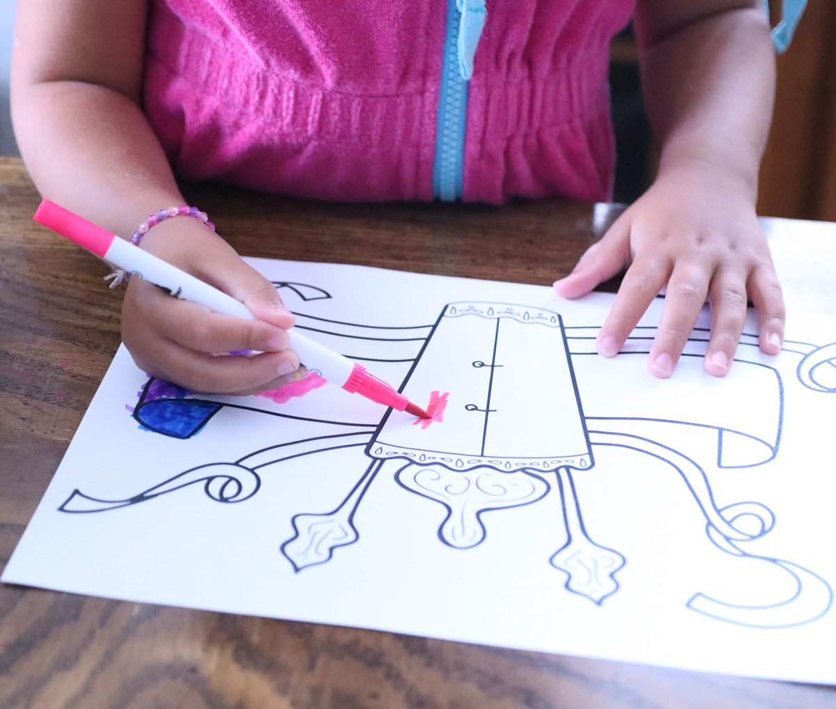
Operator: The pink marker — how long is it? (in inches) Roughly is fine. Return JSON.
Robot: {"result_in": 5}
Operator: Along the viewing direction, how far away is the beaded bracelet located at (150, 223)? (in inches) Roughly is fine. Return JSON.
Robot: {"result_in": 13}
